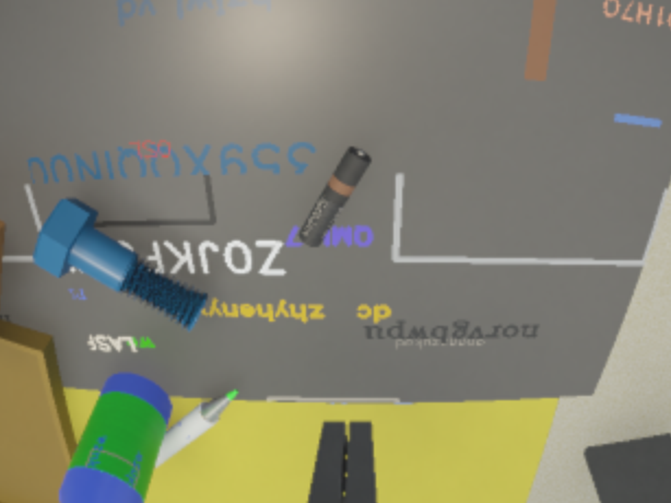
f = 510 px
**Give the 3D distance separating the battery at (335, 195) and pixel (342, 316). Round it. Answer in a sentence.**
They're about 0.07 metres apart.

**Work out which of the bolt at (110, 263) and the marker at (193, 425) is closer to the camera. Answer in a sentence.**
It's the bolt.

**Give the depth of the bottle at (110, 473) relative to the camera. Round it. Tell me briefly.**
Approximately 0.22 metres.

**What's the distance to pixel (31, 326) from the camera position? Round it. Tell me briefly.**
Estimated at 0.26 metres.

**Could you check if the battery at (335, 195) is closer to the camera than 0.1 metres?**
Nope

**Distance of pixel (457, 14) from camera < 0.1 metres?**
Nope

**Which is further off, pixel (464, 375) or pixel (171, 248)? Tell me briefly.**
Farther: pixel (464, 375)

